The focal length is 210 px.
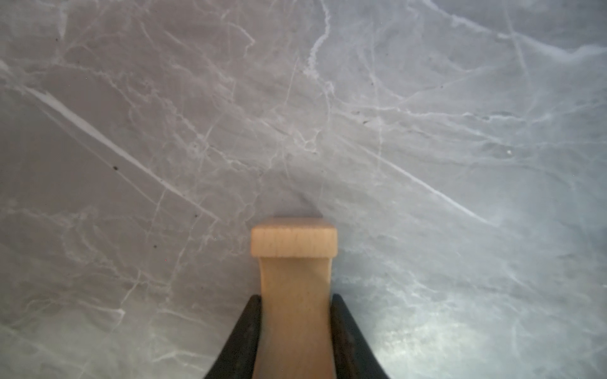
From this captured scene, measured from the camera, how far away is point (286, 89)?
0.106 meters

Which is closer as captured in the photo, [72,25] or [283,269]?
[283,269]

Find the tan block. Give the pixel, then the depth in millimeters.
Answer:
(294, 243), 71 millimeters

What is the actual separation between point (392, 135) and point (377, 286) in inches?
2.63

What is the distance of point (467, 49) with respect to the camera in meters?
0.098

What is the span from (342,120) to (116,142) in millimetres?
120

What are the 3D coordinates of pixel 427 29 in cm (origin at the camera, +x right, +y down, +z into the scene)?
(6.2, -6.9, 10.0)

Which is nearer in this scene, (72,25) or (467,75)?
(467,75)

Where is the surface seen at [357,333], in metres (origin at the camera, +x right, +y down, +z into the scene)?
(0.021, 0.046, 0.071)

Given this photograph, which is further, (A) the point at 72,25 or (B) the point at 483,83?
(A) the point at 72,25

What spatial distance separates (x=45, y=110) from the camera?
0.394 feet

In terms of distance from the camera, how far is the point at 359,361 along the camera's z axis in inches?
2.37

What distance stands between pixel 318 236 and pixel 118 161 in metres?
0.116

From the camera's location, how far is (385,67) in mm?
102

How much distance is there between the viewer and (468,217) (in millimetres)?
96

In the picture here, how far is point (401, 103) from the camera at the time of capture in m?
0.101

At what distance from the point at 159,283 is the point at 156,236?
23 millimetres

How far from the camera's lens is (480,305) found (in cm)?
9.5
